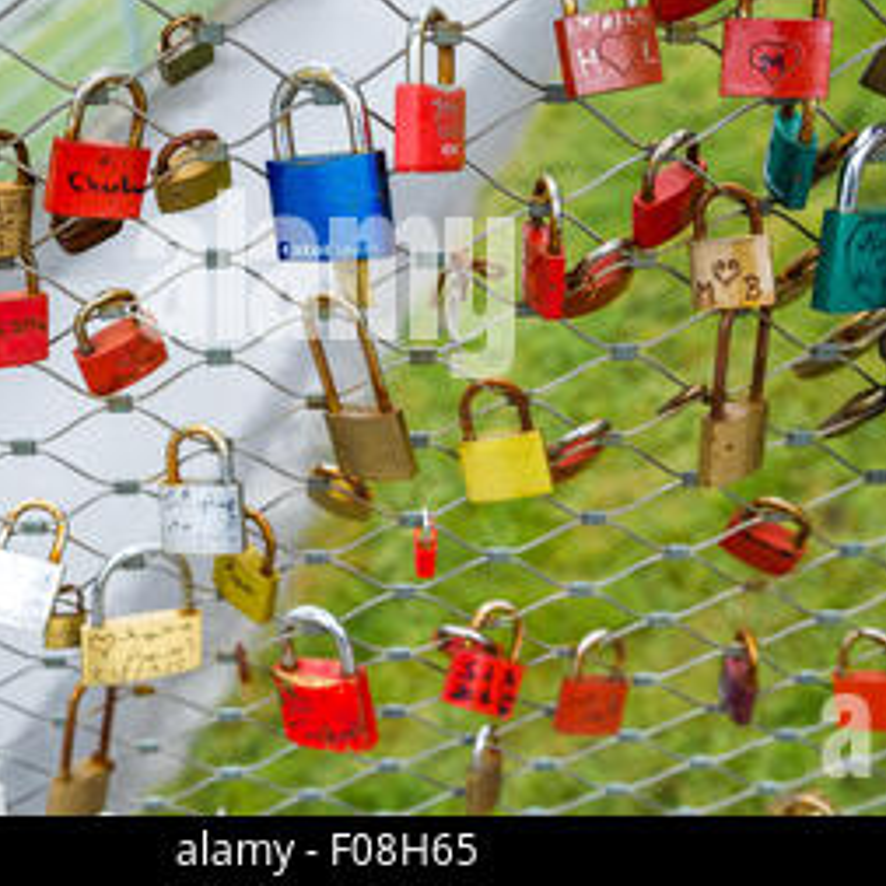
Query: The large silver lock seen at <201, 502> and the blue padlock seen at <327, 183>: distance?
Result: 14.8 cm
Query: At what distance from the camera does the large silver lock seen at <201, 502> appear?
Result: 82.5 cm
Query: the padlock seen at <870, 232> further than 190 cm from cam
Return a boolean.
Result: False
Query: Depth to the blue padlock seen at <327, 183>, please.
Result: 76.2 cm
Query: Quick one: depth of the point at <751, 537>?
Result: 93.3 cm
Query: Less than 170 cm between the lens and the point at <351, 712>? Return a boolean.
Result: True
